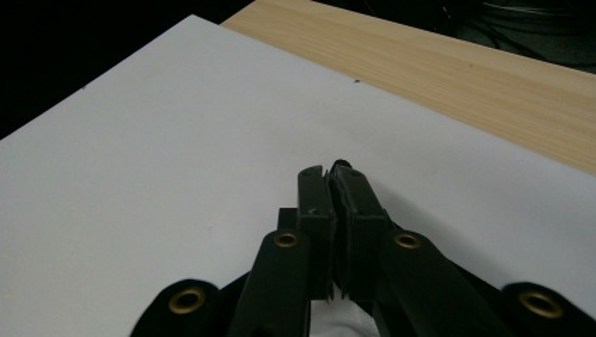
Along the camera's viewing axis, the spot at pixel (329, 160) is 168 mm out.
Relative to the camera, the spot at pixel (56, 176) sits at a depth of 206 mm.
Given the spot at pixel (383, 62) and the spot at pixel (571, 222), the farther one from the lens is the spot at pixel (383, 62).
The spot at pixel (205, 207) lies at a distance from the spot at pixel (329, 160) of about 72 mm.
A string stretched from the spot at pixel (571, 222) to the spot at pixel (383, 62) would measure 163 mm.
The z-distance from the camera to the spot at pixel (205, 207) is 166 mm.
